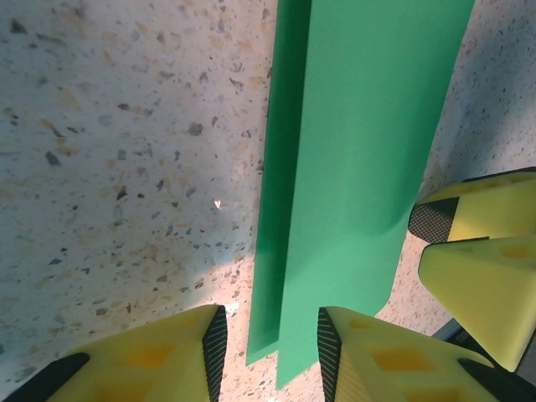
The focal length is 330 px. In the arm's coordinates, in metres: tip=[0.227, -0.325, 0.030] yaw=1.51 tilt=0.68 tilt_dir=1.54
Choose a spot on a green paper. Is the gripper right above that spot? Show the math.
Green paper: pixel (382, 54)
Where the gripper would land: (234, 283)
Gap right in the picture ≈ 0.061 m
Gap up in the picture ≈ 0.068 m
Picture right, in the arm's axes = (cos(yaw), sin(yaw)) = (cos(1.51), sin(1.51)) = (0.061, 0.998)
Picture up, in the arm's axes = (-sin(yaw), cos(yaw)) = (-0.998, 0.061)
Move = gap right × picture right + gap up × picture up = 0.061 × (0.061, 0.998) + 0.068 × (-0.998, 0.061) = (-0.064, 0.065) m
Target = tip + move = (0.227, -0.325) + (-0.064, 0.065) = (0.163, -0.260) m
Length of the move = √((-0.064)² + 0.065²) = 0.091 m
Lined up (within 0.02 m)? 0.091 ≥ 0.02, so no
